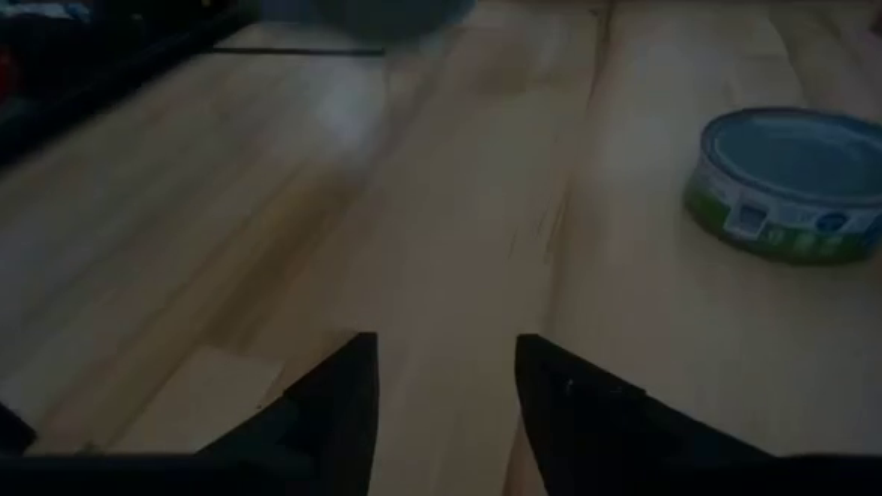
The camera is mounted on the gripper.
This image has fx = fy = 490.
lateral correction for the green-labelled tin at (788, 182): right
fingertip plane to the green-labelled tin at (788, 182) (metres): 0.11
